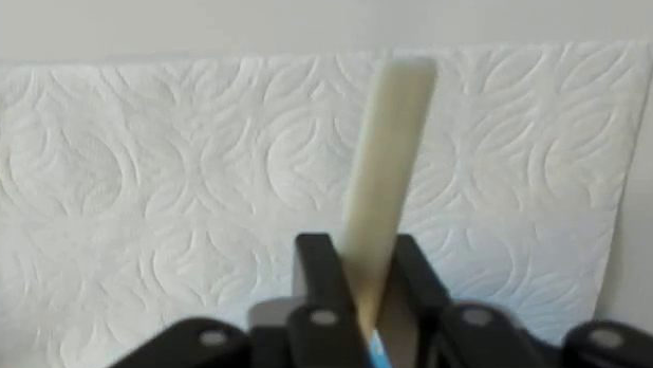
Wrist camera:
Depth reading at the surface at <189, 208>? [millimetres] ~309 mm
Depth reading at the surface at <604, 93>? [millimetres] ~289 mm
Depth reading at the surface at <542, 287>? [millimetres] ~338 mm
